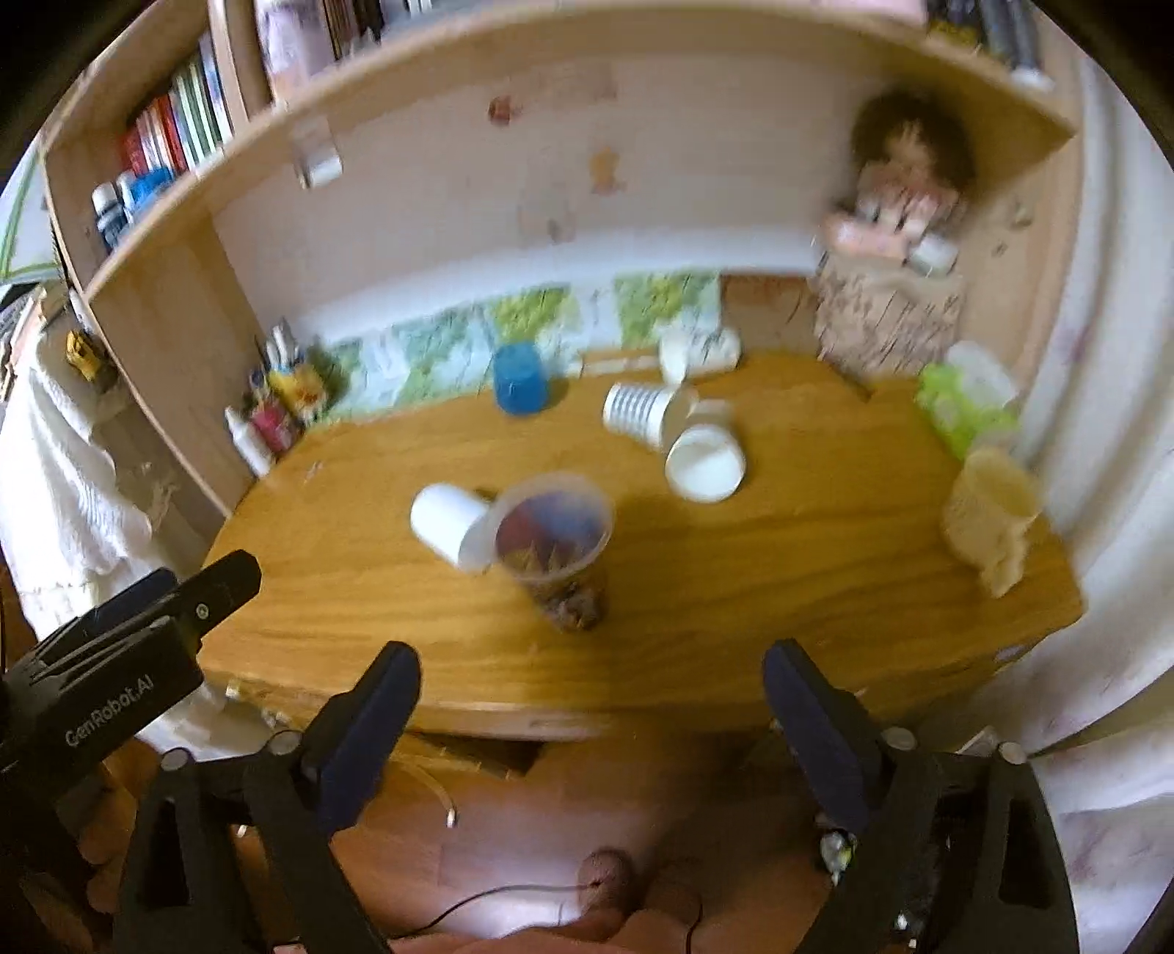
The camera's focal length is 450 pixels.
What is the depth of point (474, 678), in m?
0.353
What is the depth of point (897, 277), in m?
0.413
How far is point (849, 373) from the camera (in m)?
0.527
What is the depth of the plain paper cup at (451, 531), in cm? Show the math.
Actual size: about 6.5 cm
Endpoints: (438, 554), (474, 495)
Apparent size = sqrt((474 - 438)^2 + (554 - 495)^2) = 69 px
Distance = focal length * actual size / apparent size = 450 * 6.5 / 69 = 42.4 cm
